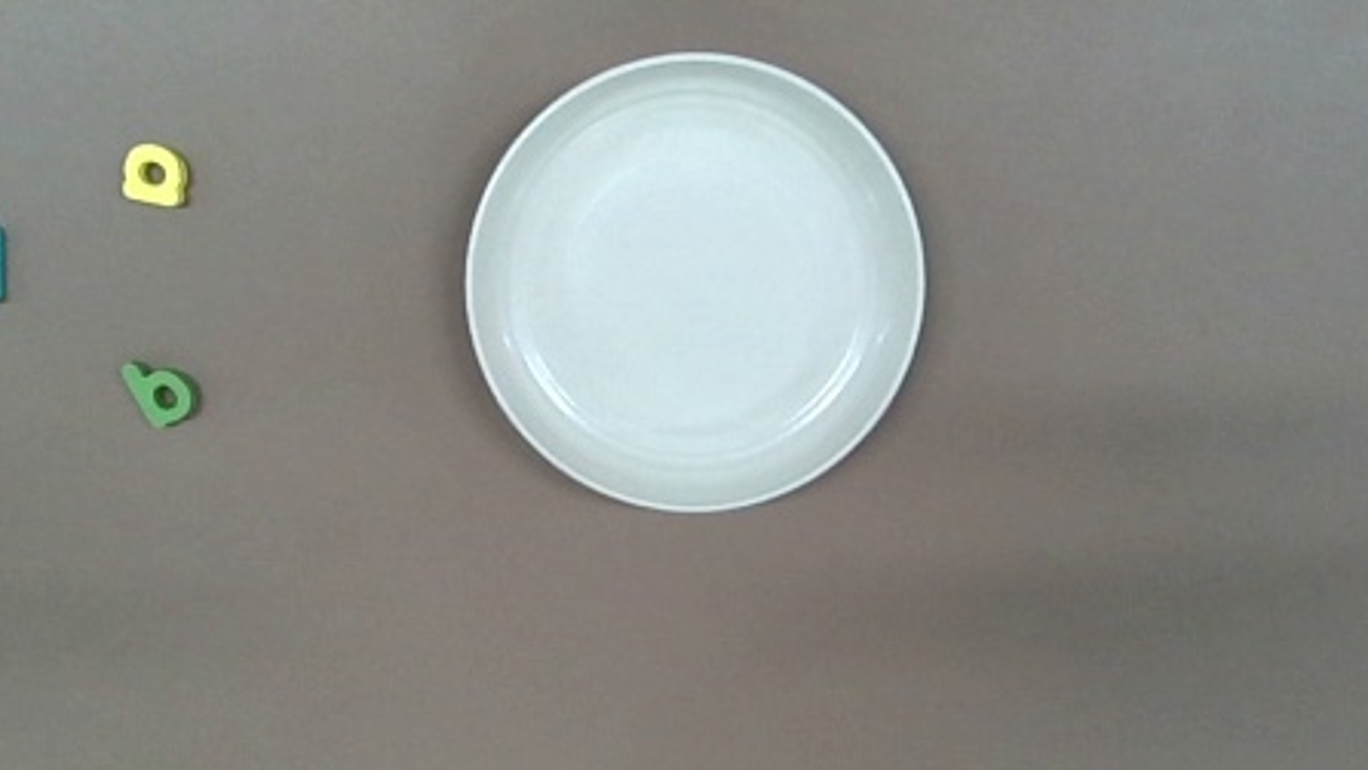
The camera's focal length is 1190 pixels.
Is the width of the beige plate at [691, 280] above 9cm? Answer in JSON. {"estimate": true}
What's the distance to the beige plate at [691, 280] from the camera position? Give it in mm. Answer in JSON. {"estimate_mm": 532}
